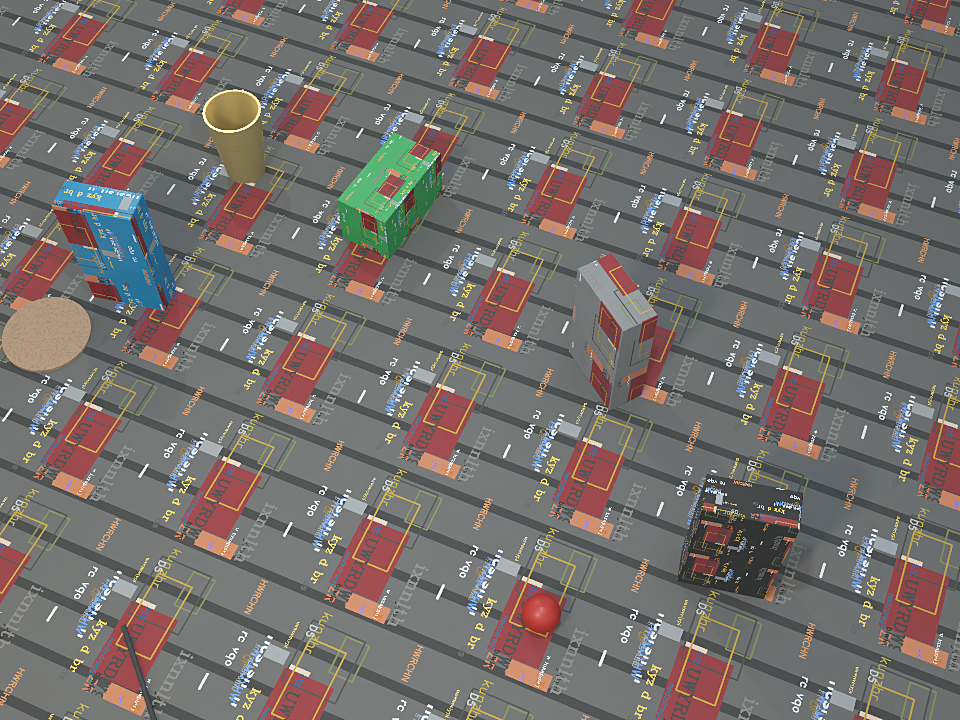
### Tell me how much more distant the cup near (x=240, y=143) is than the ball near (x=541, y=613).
Behind the ball near (x=541, y=613), at a greater camera distance, sits the cup near (x=240, y=143), by 27 centimeters.

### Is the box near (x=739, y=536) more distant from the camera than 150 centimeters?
No.

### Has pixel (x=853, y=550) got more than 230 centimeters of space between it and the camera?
No.

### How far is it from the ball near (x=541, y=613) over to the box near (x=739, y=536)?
The distance separating the ball near (x=541, y=613) and the box near (x=739, y=536) is roughly 21 centimeters.

